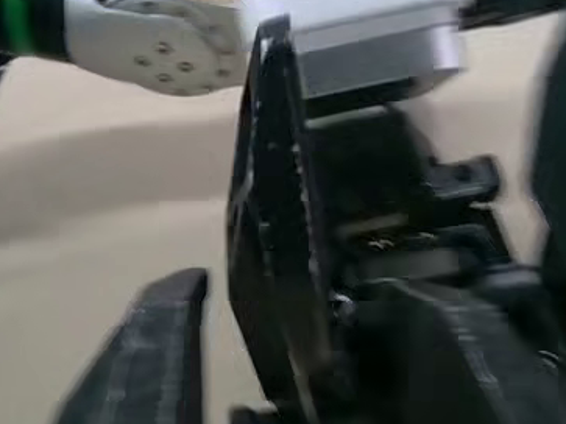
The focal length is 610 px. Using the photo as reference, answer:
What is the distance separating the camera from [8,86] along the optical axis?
0.371 m

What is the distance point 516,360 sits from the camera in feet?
0.234

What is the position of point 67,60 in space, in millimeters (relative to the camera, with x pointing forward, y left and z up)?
(243, 87, 61)

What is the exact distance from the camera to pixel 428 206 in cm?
14.0

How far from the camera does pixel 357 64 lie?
0.436 feet

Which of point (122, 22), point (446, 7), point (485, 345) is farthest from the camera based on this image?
point (122, 22)

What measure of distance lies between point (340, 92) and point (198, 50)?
0.364ft

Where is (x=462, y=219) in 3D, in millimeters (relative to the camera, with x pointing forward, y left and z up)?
(142, -41, -2)

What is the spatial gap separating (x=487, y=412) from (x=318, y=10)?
9.1 centimetres

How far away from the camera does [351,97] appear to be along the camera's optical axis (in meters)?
0.138

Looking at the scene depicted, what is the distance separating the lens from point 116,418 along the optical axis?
6.1 cm

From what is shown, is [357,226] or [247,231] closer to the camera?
[247,231]

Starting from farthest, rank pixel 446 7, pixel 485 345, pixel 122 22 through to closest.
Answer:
pixel 122 22 > pixel 446 7 > pixel 485 345

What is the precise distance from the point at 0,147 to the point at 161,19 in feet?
0.470

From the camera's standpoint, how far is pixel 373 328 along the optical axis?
0.096m

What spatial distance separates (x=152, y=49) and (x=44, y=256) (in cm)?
9.6

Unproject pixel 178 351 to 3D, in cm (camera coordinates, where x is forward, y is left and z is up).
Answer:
(7.1, 1.2, -1.6)

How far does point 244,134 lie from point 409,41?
5.8 centimetres

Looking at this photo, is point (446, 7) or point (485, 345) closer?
point (485, 345)

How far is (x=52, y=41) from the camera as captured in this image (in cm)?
23.6

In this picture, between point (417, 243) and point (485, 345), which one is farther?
point (417, 243)

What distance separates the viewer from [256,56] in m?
0.084
